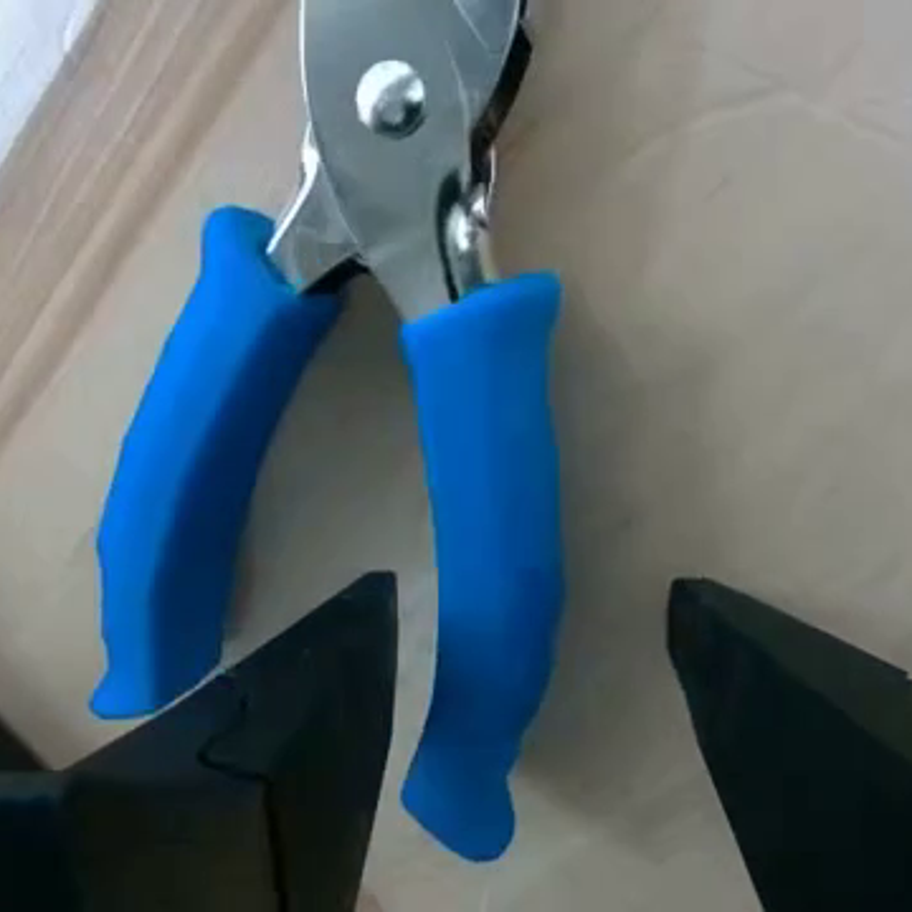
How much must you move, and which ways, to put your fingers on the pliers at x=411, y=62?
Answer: left by 1.5 cm, up by 6.4 cm, back by 1.8 cm
